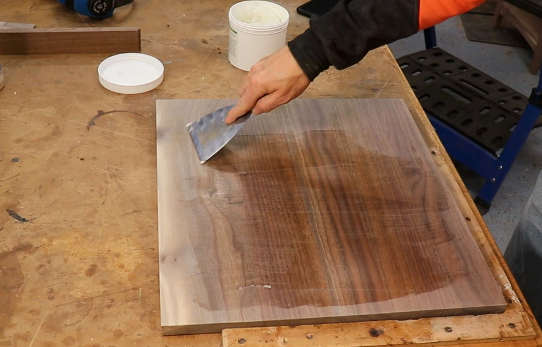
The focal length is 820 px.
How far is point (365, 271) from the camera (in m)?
1.006
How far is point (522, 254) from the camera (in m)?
1.213
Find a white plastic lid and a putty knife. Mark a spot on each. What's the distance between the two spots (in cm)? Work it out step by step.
White plastic lid: at (131, 73), depth ≈ 130.5 cm
Putty knife: at (214, 132), depth ≈ 115.1 cm
Gap across the image ≈ 17.5 cm
Depth gap = 130.5 - 115.1 = 15.4 cm
Total distance = sqrt(gap across the image^2 + depth gap^2) = sqrt(17.5^2 + 15.4^2) = 23.3 cm
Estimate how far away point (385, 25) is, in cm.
107.7
